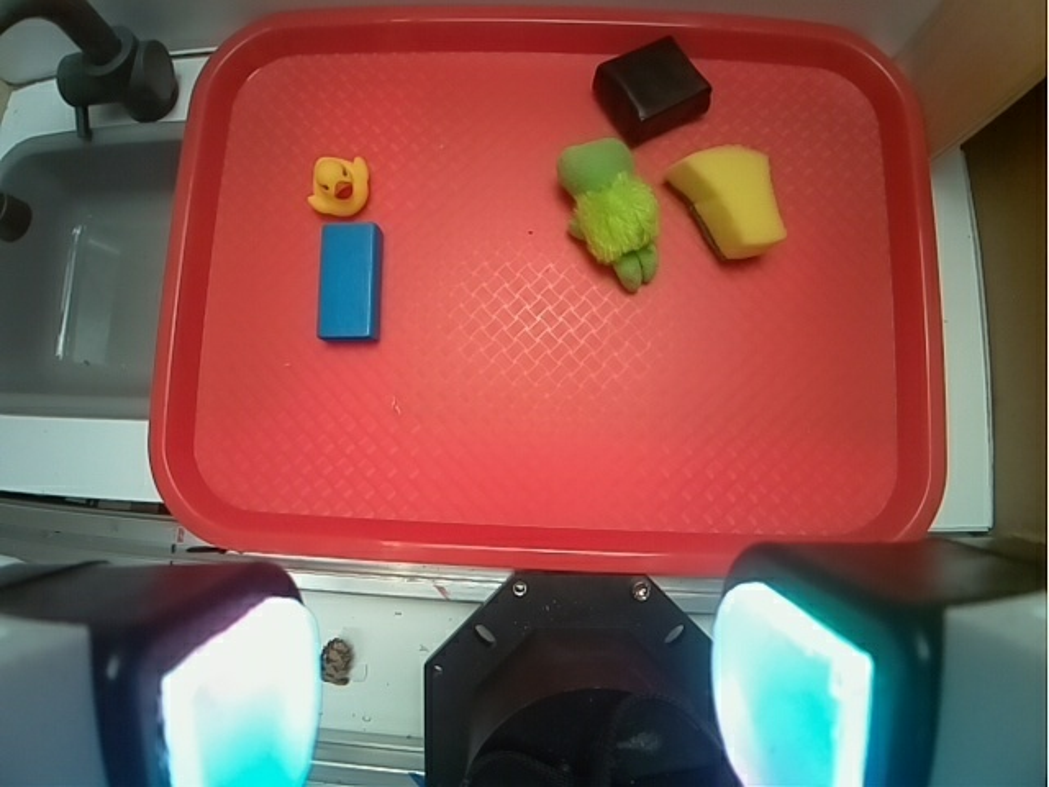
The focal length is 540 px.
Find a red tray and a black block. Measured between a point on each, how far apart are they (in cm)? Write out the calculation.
Red tray: at (541, 474), depth ~ 28.4 cm
Black block: at (651, 89), depth ~ 27.9 cm
Gap in the image plane ~ 21.2 cm
Depth gap = 28.4 - 27.9 = 0.5 cm
Total distance = sqrt(gap in the image plane**2 + depth gap**2) = sqrt(21.2**2 + 0.5**2) = 21.2 cm
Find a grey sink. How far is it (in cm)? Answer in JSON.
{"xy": [74, 279], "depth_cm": 31.2}
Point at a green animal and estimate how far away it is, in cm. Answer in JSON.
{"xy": [612, 207], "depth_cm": 26.2}
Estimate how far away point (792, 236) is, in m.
0.292
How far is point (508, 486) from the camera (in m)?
0.284
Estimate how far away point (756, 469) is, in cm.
28.1
